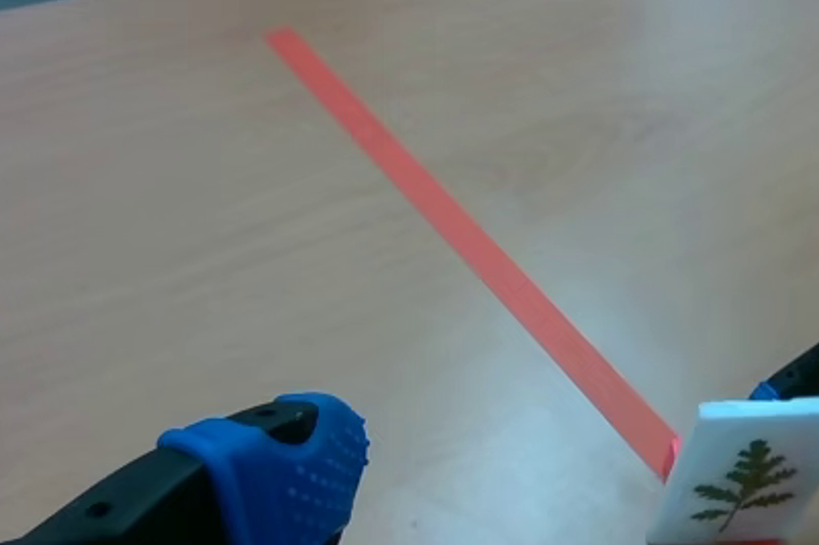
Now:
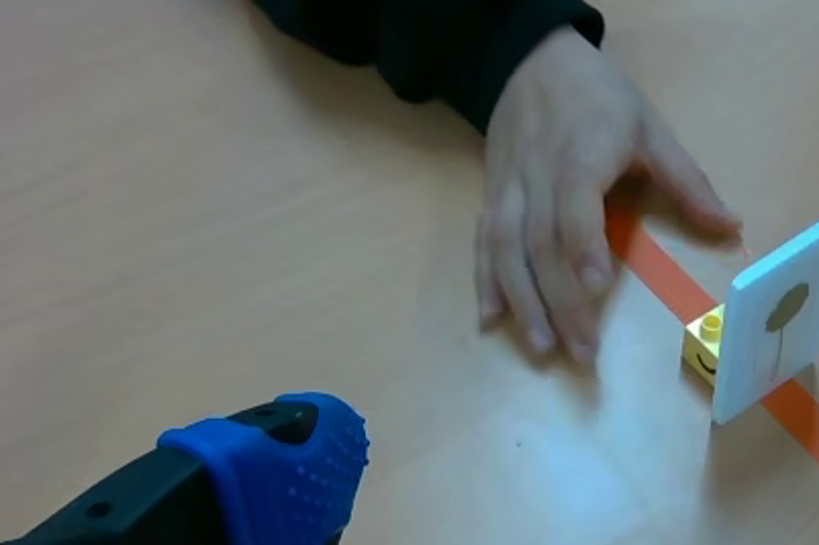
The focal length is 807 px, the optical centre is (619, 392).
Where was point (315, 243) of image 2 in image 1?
[222, 314]
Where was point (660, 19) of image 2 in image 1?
[593, 104]
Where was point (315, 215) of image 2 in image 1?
[225, 284]
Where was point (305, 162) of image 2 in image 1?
[220, 229]
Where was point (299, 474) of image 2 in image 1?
on the gripper
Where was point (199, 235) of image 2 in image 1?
[98, 301]
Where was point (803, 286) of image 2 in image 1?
moved
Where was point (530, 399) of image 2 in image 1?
[434, 485]
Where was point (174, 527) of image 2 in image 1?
on the gripper
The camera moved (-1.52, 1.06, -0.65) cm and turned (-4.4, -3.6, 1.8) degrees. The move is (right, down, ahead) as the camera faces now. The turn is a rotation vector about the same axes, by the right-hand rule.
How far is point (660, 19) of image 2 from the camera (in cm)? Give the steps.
In image 1: (593, 104)
Lens distortion: small
Without the rotation = (593, 104) rotated by (4.4, 3.6, -1.8) degrees = (633, 32)
Parallax in x = 633 - 660 = -27 px
Pixels from centre = 633 - 619 = 14 px
Depth = (focal length * move right - pixels from centre * move ahead) / parallax = (807 * (-1.52) - 14 * (-0.65)) / (-27) = (-1226.64 - (-9.1)) / (-27) = -1217.54 / (-27) = 45.1 cm
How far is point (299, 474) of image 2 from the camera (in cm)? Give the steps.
In image 1: it moves with the camera, so can't triangulate
Depth: about 9.5 cm
